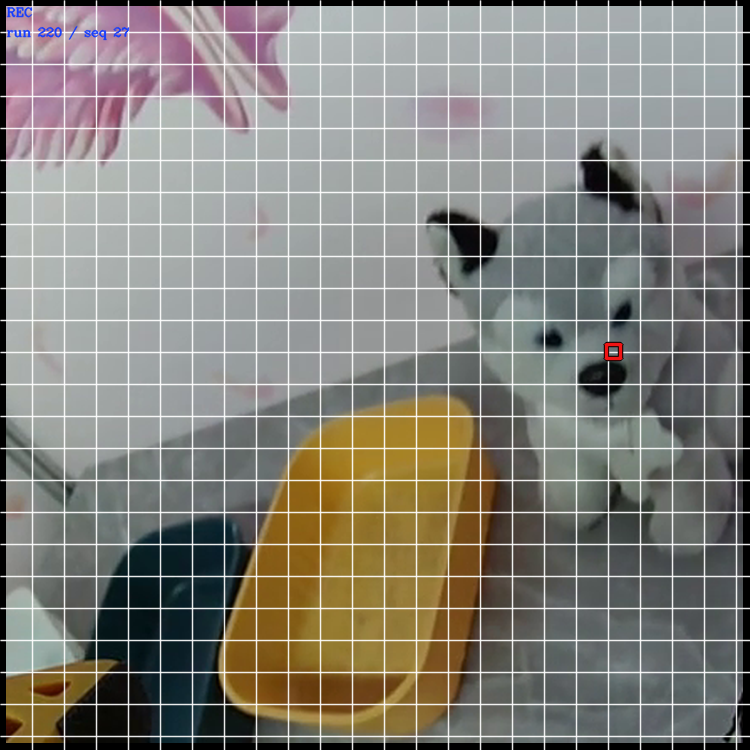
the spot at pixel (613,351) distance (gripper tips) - 23.7 centimetres.
